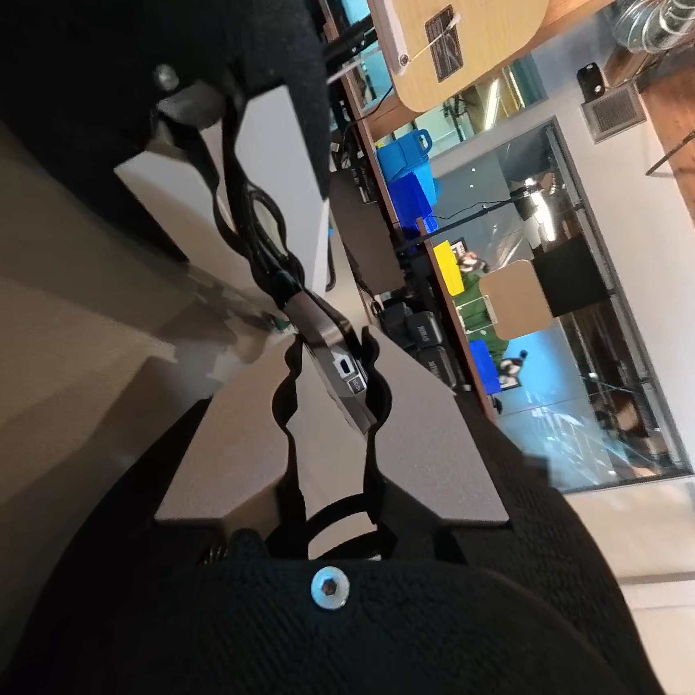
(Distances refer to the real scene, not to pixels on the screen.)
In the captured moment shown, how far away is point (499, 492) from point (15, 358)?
0.127m

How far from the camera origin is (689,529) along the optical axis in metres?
3.240

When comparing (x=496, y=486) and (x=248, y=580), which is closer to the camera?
(x=248, y=580)

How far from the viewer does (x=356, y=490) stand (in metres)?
0.261

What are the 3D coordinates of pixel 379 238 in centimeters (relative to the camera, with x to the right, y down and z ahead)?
(5.8, -20.4, 63.4)

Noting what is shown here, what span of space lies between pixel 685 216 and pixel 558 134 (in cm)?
137.8

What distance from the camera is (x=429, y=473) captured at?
72 mm

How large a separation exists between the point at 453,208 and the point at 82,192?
4266 millimetres

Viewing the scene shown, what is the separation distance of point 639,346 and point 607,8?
2765 mm

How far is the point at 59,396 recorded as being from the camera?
0.092 meters

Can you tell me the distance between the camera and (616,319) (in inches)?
134.53

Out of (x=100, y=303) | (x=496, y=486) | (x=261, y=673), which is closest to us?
(x=261, y=673)

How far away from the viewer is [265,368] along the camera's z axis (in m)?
0.106

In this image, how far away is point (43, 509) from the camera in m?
0.079

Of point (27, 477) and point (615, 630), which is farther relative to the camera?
point (27, 477)

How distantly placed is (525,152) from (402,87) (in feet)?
13.348

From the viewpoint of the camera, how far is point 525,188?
1.542 metres

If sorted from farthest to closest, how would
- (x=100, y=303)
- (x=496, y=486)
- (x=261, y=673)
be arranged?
(x=100, y=303)
(x=496, y=486)
(x=261, y=673)

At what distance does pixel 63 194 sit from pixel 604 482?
4.571 m

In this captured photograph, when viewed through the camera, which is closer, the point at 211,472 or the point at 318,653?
the point at 318,653

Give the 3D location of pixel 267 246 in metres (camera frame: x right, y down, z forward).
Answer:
(-0.043, -0.052, 0.171)

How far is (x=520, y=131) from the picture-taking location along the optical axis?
3.599 m

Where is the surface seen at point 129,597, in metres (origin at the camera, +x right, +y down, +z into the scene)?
(-0.035, 0.040, 0.049)
